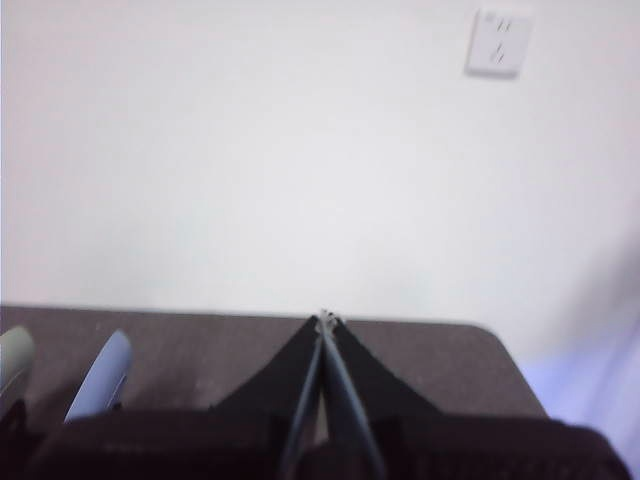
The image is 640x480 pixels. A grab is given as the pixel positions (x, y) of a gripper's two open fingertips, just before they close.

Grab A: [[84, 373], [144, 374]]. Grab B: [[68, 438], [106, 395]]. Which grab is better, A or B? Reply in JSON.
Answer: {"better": "A", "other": "finger_hits_object"}

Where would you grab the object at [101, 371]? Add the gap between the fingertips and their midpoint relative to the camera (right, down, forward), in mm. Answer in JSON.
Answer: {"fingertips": [[81, 382], [137, 382]], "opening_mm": 55, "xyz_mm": [-222, 146, 460]}

